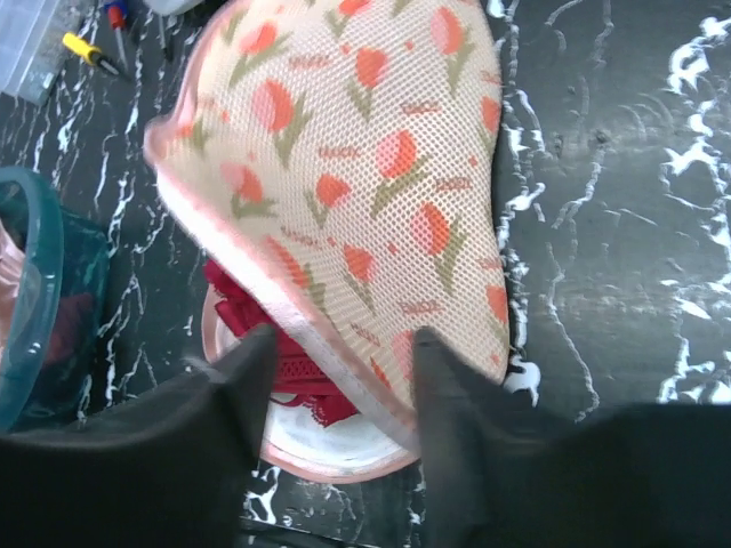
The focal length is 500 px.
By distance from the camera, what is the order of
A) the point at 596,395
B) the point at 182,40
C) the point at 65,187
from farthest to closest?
the point at 65,187 → the point at 182,40 → the point at 596,395

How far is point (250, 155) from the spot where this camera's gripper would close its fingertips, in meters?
0.13

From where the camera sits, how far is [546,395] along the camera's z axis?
0.26 m

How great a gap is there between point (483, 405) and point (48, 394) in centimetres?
44.6

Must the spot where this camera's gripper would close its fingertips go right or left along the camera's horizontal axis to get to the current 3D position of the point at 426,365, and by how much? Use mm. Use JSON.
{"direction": "right", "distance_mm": 21}

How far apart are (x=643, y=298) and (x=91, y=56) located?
1.953 feet

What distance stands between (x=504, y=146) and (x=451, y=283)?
10.0cm

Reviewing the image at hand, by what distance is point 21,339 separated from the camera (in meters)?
0.37

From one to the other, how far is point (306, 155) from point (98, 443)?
0.21m

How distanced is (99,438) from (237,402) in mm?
36

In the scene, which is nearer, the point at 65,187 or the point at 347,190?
the point at 347,190

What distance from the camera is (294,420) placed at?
0.29 m

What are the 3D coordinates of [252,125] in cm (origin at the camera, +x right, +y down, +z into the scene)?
(-5.6, -7.4, 24.8)

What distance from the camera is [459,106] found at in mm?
278

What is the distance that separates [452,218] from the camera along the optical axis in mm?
263

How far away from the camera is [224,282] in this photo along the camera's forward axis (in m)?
0.30

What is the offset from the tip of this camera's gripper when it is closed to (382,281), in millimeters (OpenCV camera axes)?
(15, -15, 94)

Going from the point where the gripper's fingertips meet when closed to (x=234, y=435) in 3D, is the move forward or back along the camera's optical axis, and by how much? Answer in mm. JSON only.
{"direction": "back", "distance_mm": 53}

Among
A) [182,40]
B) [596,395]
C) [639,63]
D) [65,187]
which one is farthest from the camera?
[65,187]

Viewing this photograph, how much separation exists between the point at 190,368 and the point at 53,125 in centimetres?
39.3

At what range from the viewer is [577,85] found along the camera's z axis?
0.28m

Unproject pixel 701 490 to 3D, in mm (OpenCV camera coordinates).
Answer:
(21, 13, 30)

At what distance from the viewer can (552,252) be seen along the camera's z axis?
27.0 centimetres

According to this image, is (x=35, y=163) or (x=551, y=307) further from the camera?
(x=35, y=163)

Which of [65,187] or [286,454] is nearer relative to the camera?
[286,454]

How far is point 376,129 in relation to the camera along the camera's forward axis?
26.7cm

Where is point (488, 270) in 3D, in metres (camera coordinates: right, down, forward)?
(0.065, -0.002, 0.263)
